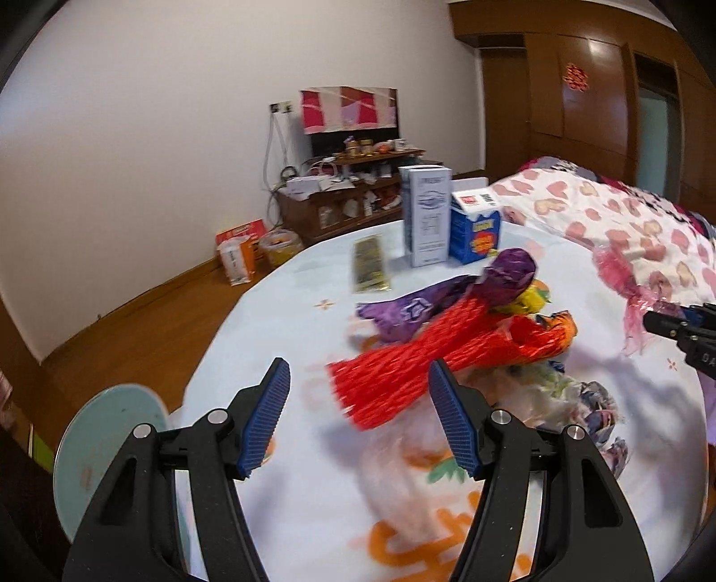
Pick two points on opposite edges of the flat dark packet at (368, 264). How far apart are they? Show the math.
Actual span ≈ 4.4 cm
Endpoints: (351, 267), (383, 262)
Span in the image = √((383 − 351)² + (267 − 262)²) = 32 px
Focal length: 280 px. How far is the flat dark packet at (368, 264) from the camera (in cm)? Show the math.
Depth = focal length × actual span / span in the image = 280 × 4.4 / 32 = 38.5 cm
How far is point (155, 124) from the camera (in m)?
1.15
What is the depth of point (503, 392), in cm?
17.6
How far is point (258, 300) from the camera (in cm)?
32.9
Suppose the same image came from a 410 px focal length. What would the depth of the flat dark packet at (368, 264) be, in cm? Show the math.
Depth = focal length × actual span / span in the image = 410 × 4.4 / 32 = 56.4 cm
